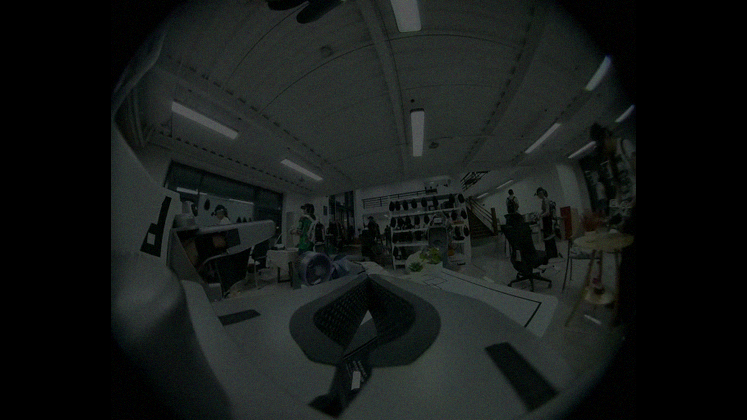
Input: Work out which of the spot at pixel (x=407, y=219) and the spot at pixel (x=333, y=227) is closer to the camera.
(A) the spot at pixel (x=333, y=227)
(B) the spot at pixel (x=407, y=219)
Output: (B)
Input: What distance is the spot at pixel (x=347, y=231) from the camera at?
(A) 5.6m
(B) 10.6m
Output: (A)
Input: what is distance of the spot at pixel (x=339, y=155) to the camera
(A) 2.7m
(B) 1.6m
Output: (A)
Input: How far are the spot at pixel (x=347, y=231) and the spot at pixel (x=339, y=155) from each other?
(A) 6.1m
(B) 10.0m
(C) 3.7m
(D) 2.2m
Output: (C)
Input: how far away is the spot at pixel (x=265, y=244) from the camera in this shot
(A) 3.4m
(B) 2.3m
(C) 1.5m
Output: (B)
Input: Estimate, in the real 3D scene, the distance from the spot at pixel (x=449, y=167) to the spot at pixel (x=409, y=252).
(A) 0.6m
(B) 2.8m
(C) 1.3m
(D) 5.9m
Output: (B)
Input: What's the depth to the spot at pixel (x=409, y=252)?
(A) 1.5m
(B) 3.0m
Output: (B)
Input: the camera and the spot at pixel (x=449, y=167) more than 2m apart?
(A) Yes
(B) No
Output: (A)
